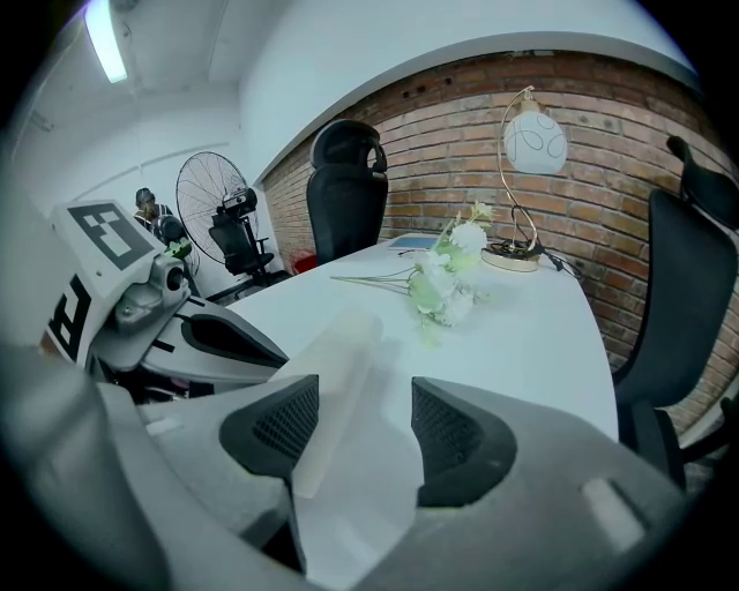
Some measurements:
pixel (224, 297) depth = 222 cm
depth of pixel (489, 180) = 48 cm
closest between pixel (325, 254) and pixel (246, 189) = pixel (325, 254)
